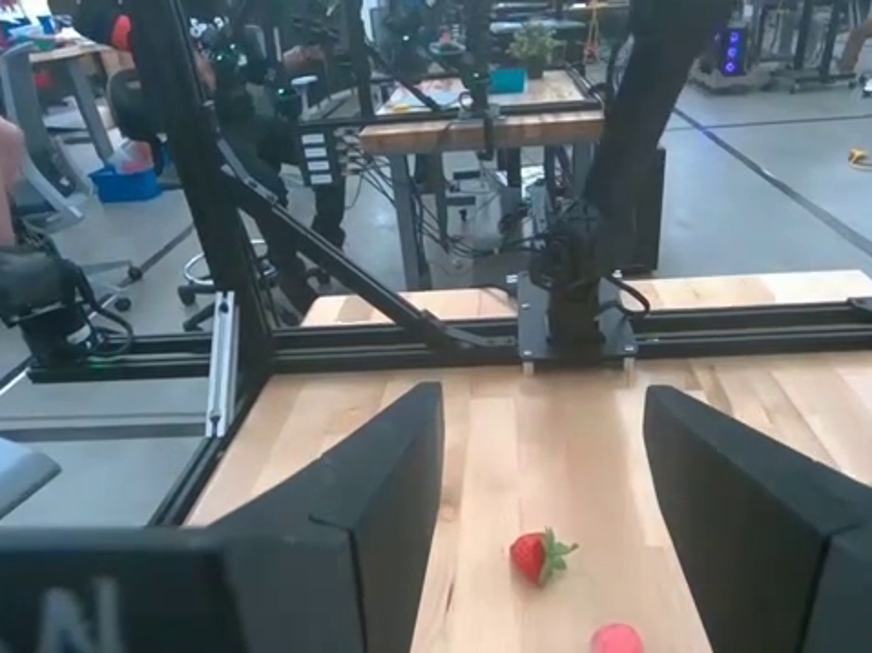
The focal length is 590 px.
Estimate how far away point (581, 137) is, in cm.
183.9
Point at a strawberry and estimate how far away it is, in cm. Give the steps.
Position in the image: (539, 555)
Edges: (523, 535), (558, 570)
Size in the image = sqrt((558 - 523)**2 + (570 - 535)**2) = 49 px
Physical size ~ 3.6 cm
Depth = focal length * physical size / size in the image = 590 * 3.6 / 49 = 43.3 cm
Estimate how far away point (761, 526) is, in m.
0.070
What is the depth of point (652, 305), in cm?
75.0
